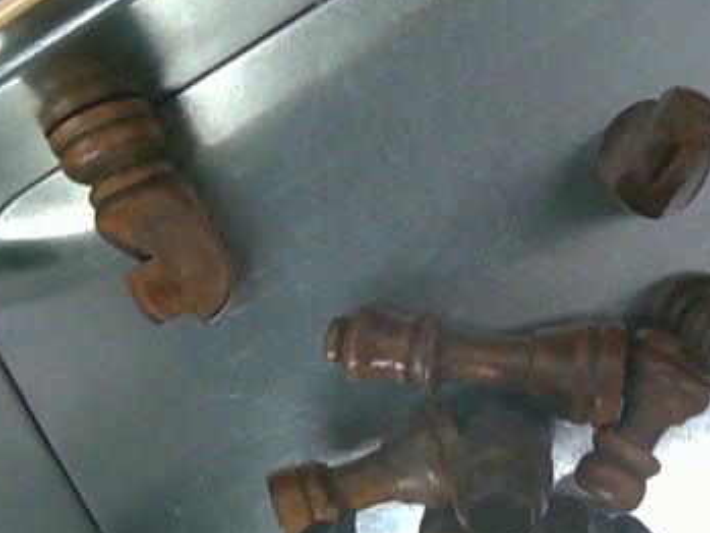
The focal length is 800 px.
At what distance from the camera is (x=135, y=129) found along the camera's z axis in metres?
0.134

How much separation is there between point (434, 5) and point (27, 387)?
10.2 centimetres

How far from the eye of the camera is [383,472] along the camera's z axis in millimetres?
125

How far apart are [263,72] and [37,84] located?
0.131 ft

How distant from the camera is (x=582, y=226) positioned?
0.431ft

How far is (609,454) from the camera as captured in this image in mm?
116

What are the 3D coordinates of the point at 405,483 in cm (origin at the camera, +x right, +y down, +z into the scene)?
(0.8, 3.4, 12.5)

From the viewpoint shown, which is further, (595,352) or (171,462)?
(171,462)

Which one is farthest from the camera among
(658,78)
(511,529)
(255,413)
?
(255,413)

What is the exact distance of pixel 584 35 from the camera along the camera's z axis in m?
0.129

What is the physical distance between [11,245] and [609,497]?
0.115 meters

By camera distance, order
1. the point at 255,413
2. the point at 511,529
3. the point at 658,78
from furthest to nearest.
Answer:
the point at 255,413
the point at 658,78
the point at 511,529

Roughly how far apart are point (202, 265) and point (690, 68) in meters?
0.086

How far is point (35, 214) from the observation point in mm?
153

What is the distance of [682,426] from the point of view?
5.10 inches

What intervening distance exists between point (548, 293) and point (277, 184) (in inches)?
2.00

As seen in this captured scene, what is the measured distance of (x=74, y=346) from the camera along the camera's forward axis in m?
0.154

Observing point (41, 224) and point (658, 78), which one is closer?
point (658, 78)

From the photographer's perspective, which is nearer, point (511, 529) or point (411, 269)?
point (511, 529)

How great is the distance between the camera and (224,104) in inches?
5.64

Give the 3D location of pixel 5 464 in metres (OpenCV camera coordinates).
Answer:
(-0.061, 0.035, 0.145)

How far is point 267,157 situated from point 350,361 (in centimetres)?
3.9

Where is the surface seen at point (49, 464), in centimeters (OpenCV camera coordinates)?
(-5.7, 3.7, 15.6)
